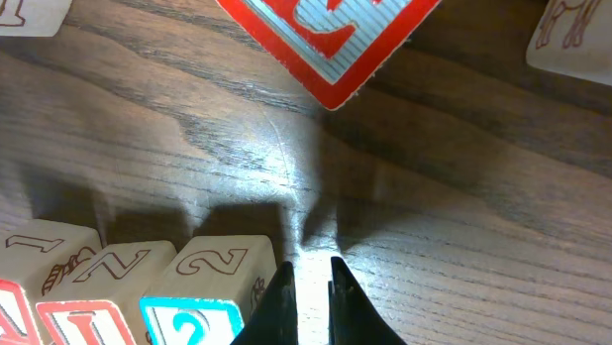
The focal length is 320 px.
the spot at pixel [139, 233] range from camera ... 11.7 cm
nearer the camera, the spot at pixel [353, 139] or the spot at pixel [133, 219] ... The spot at pixel [353, 139]
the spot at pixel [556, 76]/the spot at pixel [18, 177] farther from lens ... The spot at pixel [18, 177]
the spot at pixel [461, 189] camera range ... 9.1 cm
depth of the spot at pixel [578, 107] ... 7.9 cm
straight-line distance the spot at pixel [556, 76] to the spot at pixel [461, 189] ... 3.5 cm
